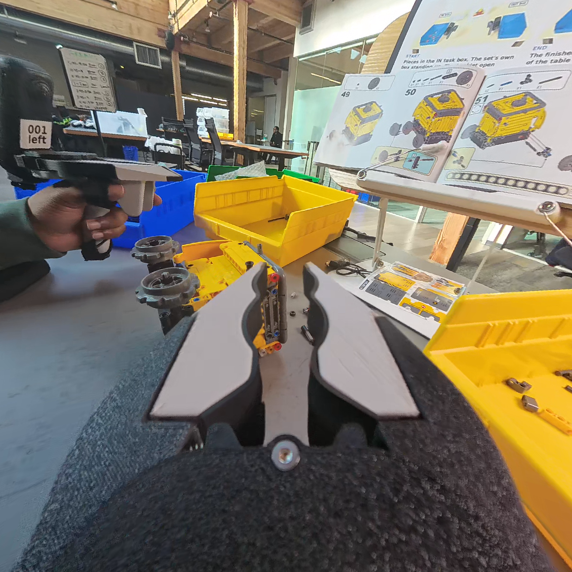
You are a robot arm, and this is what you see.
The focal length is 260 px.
From the camera's viewpoint, is the blue bin at (171,202) closer in than the spot at pixel (244,156)? True or false?
Answer: true
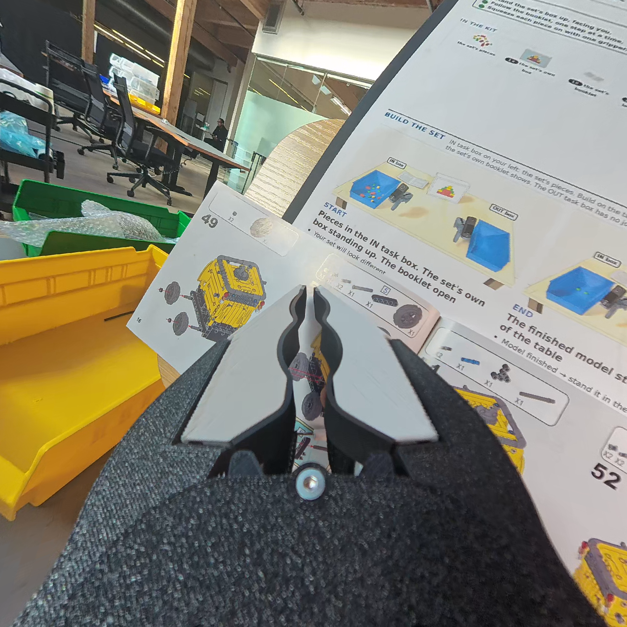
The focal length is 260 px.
From the camera's viewpoint, is the open instruction booklet at (190,288) closer in than the spot at pixel (341,77)? True or false?
Answer: true
